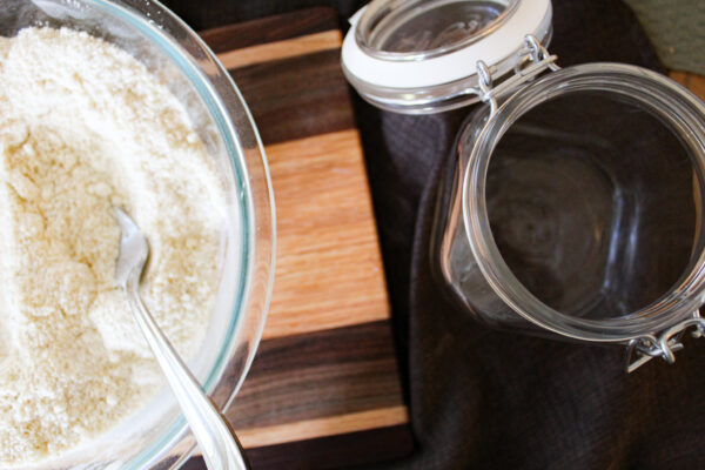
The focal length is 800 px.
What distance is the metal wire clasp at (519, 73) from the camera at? approx. 322 mm
